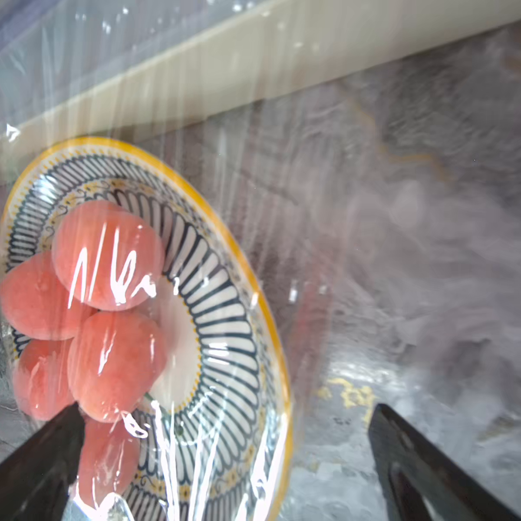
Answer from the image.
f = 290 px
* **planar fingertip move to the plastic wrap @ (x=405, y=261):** Right 0.07 meters, up 0.04 meters.
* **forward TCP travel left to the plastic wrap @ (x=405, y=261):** 0.03 meters.
